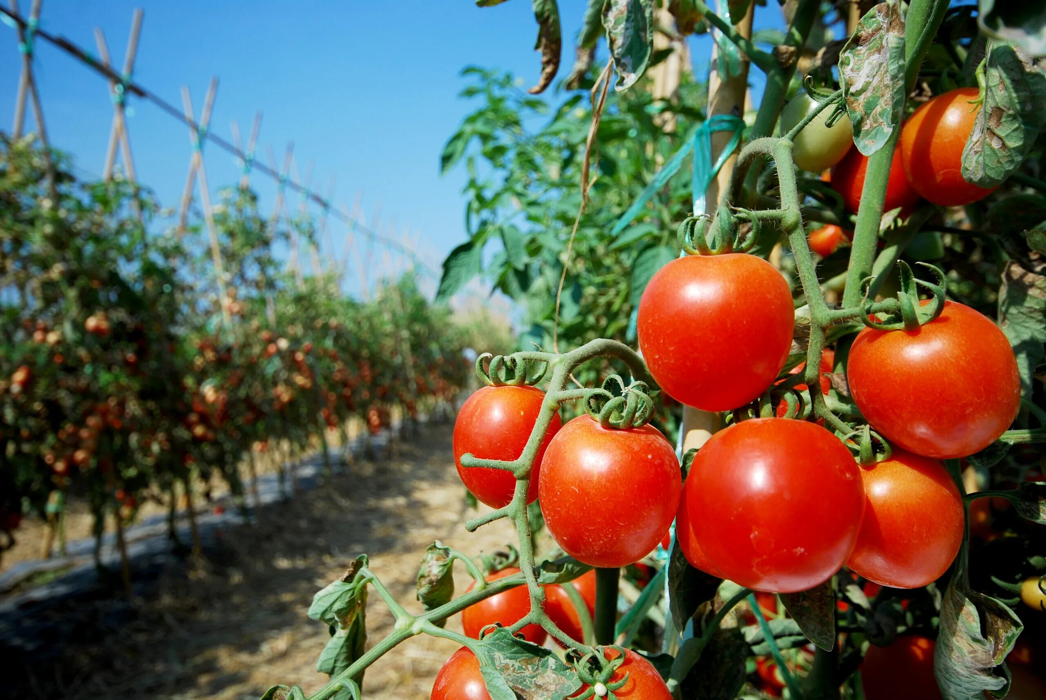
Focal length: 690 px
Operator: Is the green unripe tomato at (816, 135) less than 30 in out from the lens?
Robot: Yes.
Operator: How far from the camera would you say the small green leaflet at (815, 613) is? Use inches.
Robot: 11.9 in.
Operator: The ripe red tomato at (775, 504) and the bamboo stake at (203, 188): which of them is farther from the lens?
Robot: The bamboo stake.
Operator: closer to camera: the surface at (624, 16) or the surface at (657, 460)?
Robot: The surface at (657, 460).
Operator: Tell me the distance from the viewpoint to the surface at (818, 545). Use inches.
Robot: 10.1 in.
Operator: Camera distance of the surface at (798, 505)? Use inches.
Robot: 10.0 in.
